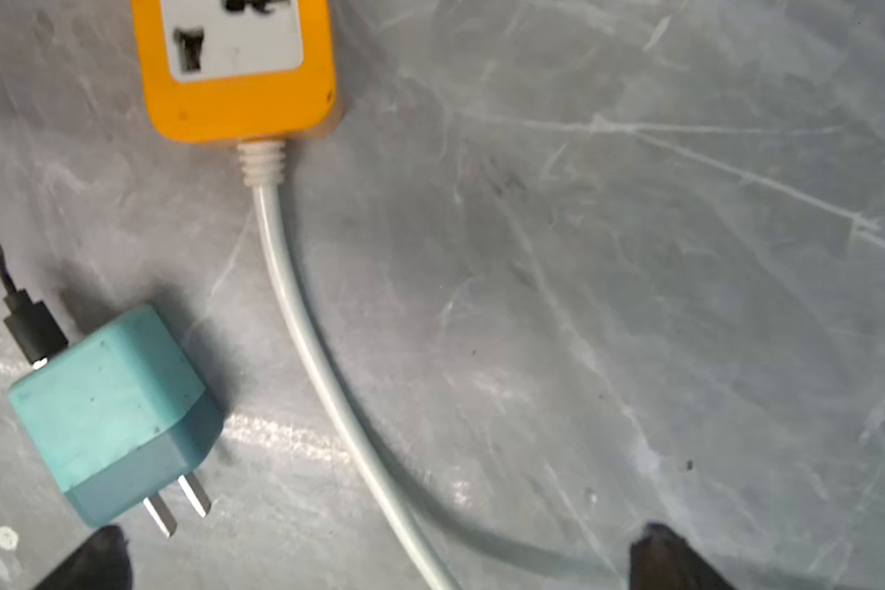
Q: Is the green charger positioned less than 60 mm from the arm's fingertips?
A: No
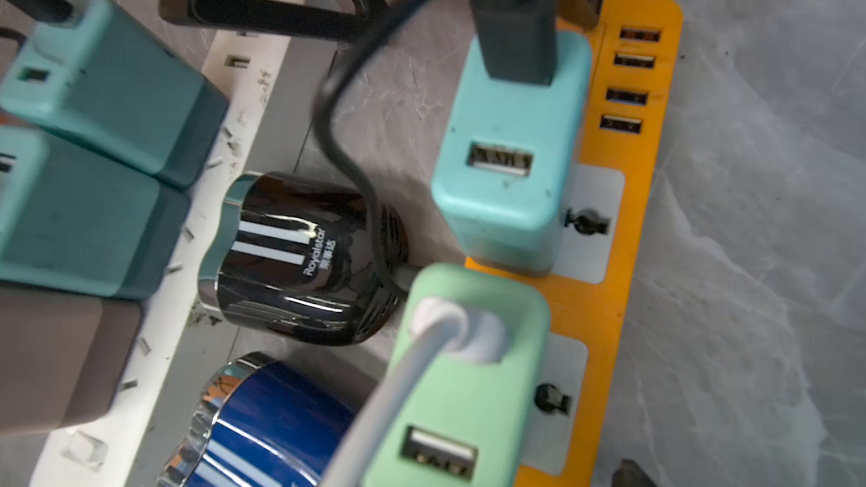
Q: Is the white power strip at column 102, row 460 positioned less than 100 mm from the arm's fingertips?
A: No
